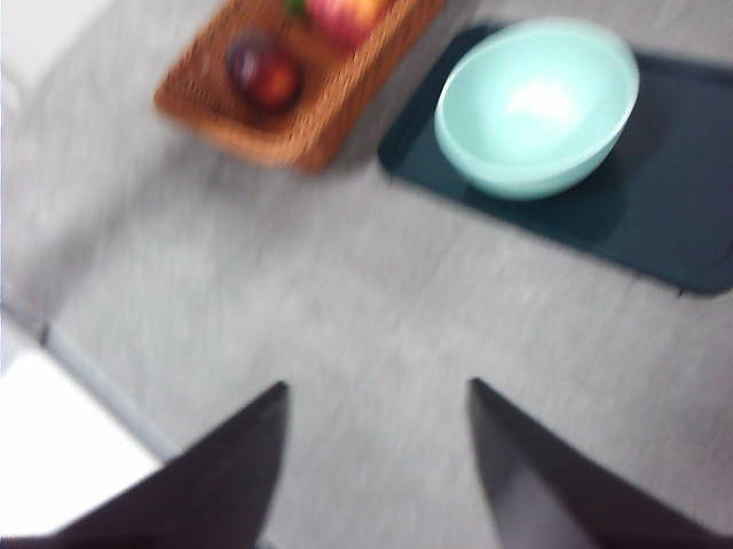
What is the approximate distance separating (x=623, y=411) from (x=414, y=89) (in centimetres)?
30.3

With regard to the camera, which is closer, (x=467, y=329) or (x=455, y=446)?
(x=455, y=446)

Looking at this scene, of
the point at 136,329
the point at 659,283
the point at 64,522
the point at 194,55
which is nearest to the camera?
the point at 659,283

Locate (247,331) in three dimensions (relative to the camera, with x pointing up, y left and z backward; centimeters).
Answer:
(-4.5, 9.8, -39.5)

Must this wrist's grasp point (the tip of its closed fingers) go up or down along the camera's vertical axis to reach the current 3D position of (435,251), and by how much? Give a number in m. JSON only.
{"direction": "up", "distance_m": 0.045}

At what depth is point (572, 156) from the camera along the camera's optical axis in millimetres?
356

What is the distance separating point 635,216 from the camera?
1.081 feet

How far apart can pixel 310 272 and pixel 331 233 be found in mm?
36

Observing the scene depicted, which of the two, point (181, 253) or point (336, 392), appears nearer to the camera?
point (336, 392)

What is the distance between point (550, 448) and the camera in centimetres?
8.8

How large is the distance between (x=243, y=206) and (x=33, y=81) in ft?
1.481

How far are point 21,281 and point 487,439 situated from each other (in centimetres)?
55.4

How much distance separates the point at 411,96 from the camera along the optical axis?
0.444 meters

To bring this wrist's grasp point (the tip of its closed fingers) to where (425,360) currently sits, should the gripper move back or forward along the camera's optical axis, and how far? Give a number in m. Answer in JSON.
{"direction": "forward", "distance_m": 0.214}

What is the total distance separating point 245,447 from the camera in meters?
0.092

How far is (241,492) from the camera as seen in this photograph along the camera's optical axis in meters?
0.091

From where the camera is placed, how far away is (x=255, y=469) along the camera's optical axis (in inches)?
3.84

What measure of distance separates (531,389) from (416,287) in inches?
4.07

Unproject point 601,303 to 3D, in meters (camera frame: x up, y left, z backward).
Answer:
(-0.019, -0.138, -0.316)

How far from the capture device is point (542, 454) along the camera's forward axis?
8.6cm

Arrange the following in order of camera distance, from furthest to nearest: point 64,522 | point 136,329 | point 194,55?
point 194,55 → point 136,329 → point 64,522

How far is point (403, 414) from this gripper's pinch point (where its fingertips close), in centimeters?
21.3

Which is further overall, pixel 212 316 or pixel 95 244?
pixel 95 244

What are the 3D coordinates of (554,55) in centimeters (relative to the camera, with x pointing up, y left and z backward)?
(15.1, -12.4, -35.8)

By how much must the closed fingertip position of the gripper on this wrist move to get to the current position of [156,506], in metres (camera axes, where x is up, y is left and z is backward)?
(-0.003, 0.032, 0.050)

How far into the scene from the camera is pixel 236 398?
37.2 centimetres

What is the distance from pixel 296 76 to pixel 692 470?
0.409 meters
